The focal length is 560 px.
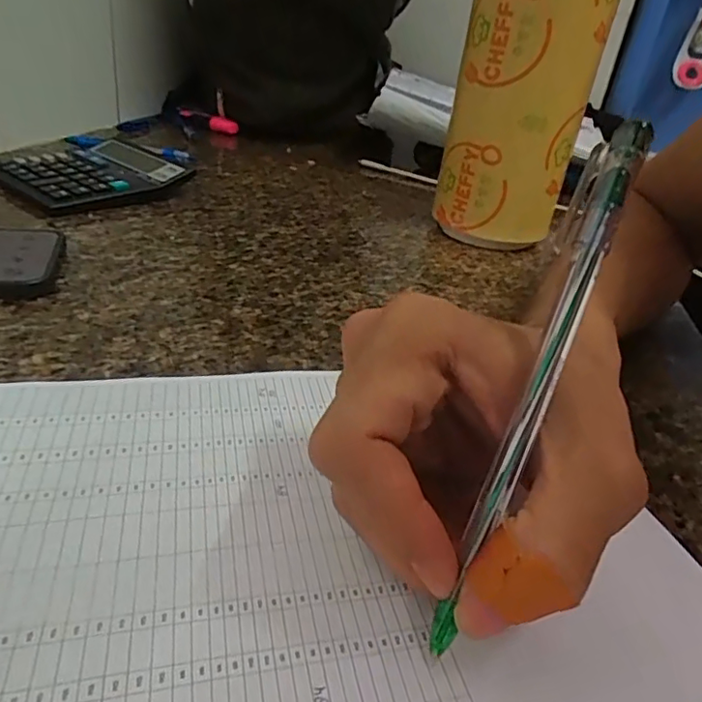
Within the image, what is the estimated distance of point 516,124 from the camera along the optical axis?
42.0 cm

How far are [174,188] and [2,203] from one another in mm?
129

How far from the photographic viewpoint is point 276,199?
0.523m

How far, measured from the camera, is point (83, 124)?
1.036m

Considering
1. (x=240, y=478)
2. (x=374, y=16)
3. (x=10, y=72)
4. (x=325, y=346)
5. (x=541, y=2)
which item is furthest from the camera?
(x=10, y=72)

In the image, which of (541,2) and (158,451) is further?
(541,2)

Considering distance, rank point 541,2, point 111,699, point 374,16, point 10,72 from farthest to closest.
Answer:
point 10,72
point 374,16
point 541,2
point 111,699

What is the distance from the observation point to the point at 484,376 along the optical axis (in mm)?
154

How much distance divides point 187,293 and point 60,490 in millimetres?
173

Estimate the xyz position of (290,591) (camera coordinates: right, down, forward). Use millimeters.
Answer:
(-17, 68, 158)

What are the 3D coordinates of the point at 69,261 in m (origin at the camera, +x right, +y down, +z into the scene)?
(-0.176, -0.056, 0.351)

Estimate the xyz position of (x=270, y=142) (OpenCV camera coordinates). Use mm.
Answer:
(-105, -270, 726)

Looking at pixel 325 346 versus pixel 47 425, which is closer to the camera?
pixel 47 425

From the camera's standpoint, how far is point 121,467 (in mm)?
191

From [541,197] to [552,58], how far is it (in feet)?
0.332

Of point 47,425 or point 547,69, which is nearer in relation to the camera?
point 47,425

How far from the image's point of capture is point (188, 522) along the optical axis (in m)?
0.174

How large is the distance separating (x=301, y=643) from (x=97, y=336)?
0.196 meters

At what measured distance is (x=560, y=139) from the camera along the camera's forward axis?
430mm

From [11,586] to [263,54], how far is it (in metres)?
0.755

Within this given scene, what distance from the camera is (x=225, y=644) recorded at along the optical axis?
14.2 cm

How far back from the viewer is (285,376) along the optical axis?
0.249 meters

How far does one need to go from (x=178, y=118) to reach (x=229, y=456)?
68.7 centimetres
